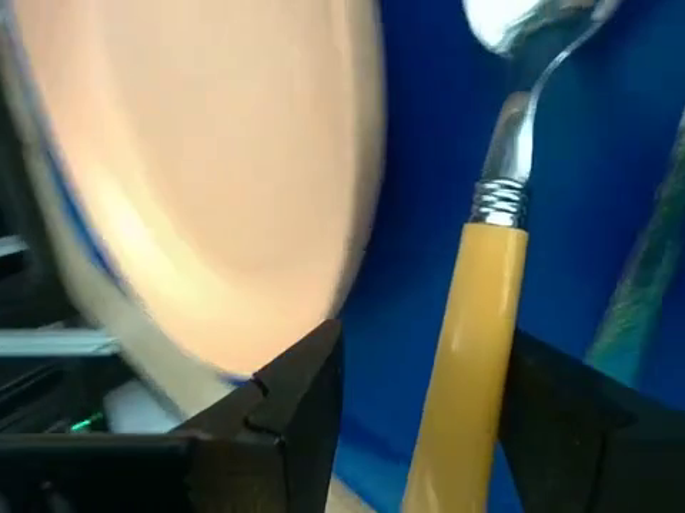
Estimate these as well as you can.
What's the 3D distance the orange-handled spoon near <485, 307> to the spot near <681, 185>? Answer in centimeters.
My estimate is 5.4 centimetres.

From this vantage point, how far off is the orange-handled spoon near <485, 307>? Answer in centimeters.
Depth: 8.3 centimetres.

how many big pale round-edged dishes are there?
just one

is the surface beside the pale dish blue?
yes, it's blue

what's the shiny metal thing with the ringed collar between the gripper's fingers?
it's a piece of cutlery that looks like a spoon.

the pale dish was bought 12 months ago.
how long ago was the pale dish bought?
it was bought 12 months ago.

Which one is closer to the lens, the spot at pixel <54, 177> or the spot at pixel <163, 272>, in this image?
The spot at pixel <163, 272>.

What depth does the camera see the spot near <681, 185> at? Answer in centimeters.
Somewhere near 9.4 centimetres.

